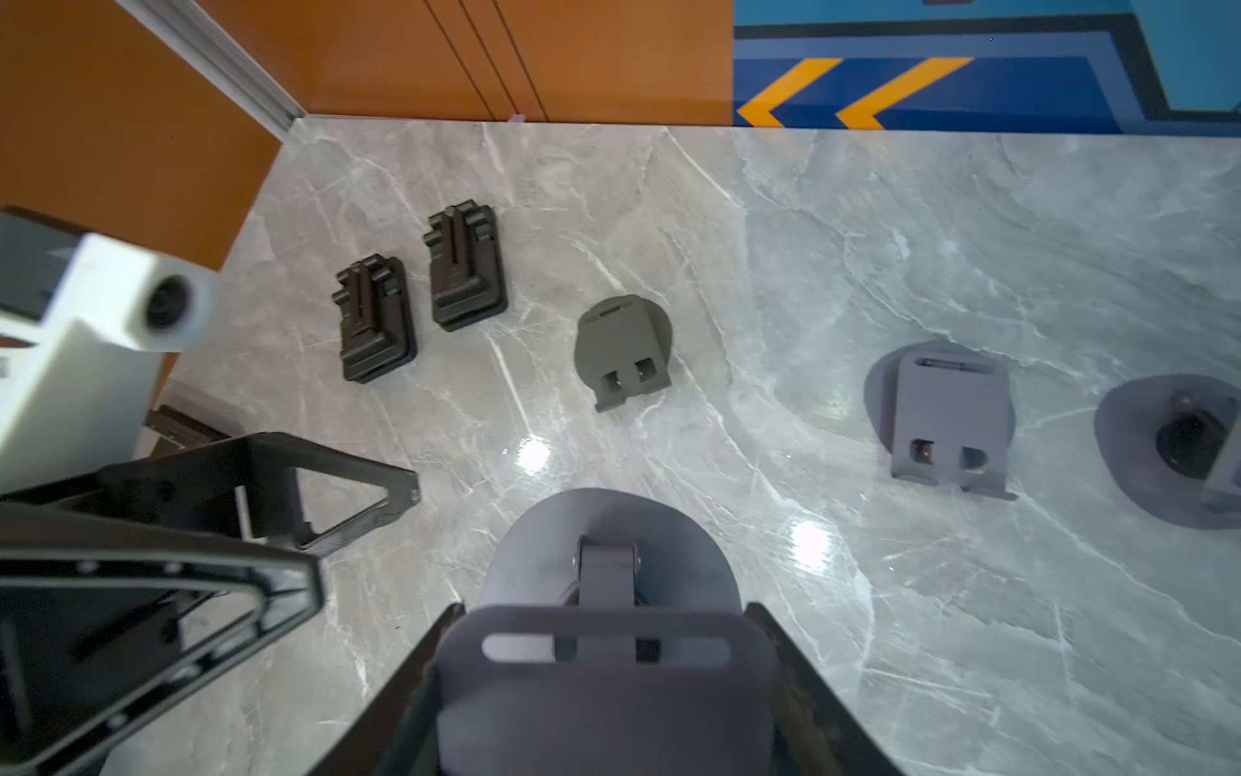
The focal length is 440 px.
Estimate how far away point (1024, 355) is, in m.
0.292
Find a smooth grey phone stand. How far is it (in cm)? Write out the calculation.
Location: (622, 348)
Edges: (605, 299), (641, 394)
Size in the image = √((641 − 605)² + (394 − 299)²) = 102 px
True size ≈ 8.3 cm
Depth = focal length × true size / size in the image = 440 × 8.3 / 102 = 35.8 cm
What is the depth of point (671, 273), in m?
0.378
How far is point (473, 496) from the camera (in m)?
0.368
